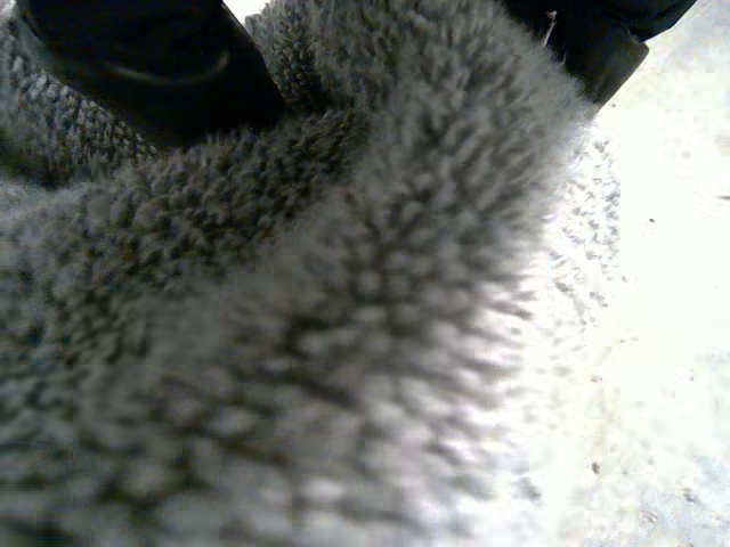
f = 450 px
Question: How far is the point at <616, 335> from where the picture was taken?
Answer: Approximately 0.620 m

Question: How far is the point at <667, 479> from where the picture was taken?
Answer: Approximately 0.529 m

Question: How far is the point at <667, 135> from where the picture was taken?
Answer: Approximately 0.807 m

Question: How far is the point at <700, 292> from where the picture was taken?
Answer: Approximately 0.644 m

